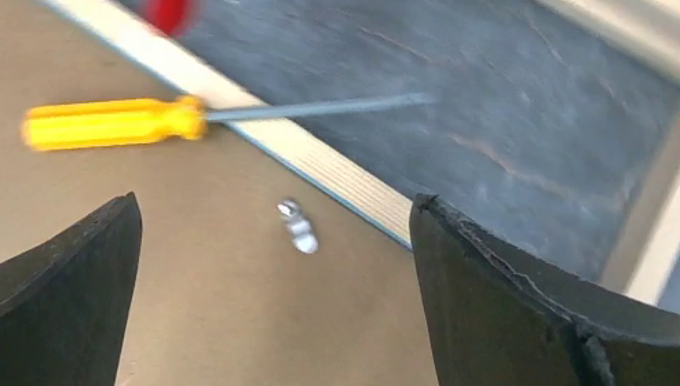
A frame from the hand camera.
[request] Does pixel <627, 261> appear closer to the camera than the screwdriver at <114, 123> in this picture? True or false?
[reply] false
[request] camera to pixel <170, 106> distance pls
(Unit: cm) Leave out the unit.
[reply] 22.1
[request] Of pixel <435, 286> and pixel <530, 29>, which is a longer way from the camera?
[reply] pixel <530, 29>
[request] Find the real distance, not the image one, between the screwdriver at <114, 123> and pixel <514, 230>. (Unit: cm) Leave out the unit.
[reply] 17.1
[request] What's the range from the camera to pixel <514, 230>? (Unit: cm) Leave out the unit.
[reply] 26.4
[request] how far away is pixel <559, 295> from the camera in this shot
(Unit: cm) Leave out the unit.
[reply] 8.8
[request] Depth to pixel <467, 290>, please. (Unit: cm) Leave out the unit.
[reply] 10.8
